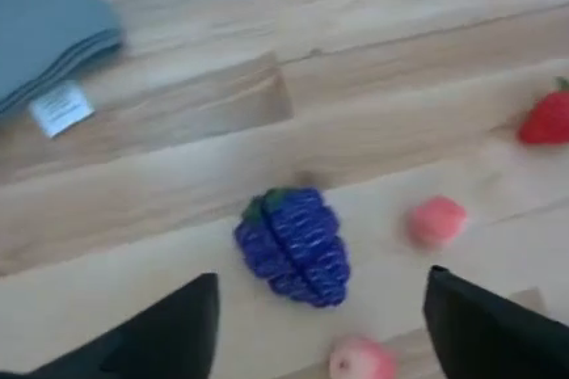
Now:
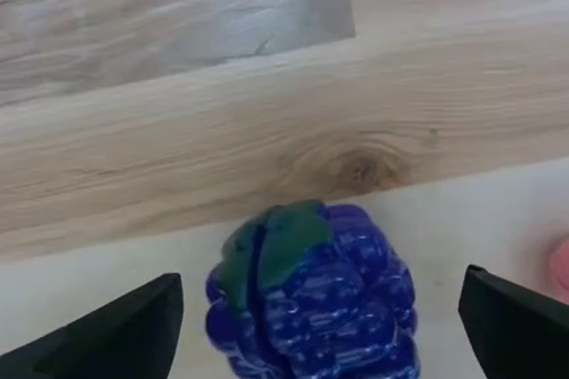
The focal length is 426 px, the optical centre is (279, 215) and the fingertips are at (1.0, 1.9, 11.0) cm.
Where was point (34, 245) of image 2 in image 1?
[121, 239]
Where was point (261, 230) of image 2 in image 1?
[263, 200]
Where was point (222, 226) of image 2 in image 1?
[232, 218]
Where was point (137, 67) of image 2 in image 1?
[183, 137]
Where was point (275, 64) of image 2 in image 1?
[255, 132]
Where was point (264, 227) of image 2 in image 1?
[264, 199]
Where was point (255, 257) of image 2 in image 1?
[263, 209]
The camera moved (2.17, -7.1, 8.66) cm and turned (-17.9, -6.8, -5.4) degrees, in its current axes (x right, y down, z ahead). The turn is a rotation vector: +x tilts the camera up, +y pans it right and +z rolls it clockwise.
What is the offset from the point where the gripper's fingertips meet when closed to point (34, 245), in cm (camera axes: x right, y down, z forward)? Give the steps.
Match in image 1: (121, 239)
Lens distortion: small
Corrected for the turn = (121, 239) rotated by (17.9, 6.8, 5.4) degrees = (177, 92)
Shift in y = 92 - 245 = -153 px
Pixels from centre = 92 - 215 = -123 px
Depth = (focal length · move down - pixels from centre · move ahead) / shift = (426 · (-7.1) - (-123) · 8.66) / (-153) = (-3024.6 - (-1065.18)) / (-153) = -1959.42 / (-153) = 12.8 cm
Right of the camera = (x - centre x) · depth / focal length = (34 - 279) · 12.8 / 426 = -7.4 cm
Down from the camera = (y - centre y) · depth / focal length = (245 - 215) · 12.8 / 426 = 0.9 cm
Offset = (right, down, depth) - fingertips = (-7.4, 0.9, 12.8) - (1.0, 1.9, 11.0) = (-8.4, -1.0, 1.8) cm
If I closed now, would that point be between the fingertips? no
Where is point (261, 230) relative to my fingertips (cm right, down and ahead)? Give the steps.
Match in image 1: (263, 200)
Lens distortion: small
Corrected for the turn = (263, 200) rotated by (17.9, 6.8, 5.4) degrees = (323, 61)
Shift in y = 61 - 230 = -169 px
Pixels from centre = 61 - 215 = -154 px
Depth = (focal length · move down - pixels from centre · move ahead) / shift = (426 · (-7.1) - (-154) · 8.66) / (-169) = (-3024.6 - (-1333.64)) / (-169) = -1690.96 / (-169) = 10.0 cm
Right of the camera = (x - centre x) · depth / focal length = (261 - 279) · 10.0 / 426 = -0.4 cm
Down from the camera = (y - centre y) · depth / focal length = (230 - 215) · 10.0 / 426 = 0.4 cm
Offset = (right, down, depth) - fingertips = (-0.4, 0.4, 10.0) - (1.0, 1.9, 11.0) = (-1.4, -1.5, -1.0) cm
If I closed now, would that point be between the fingertips? no
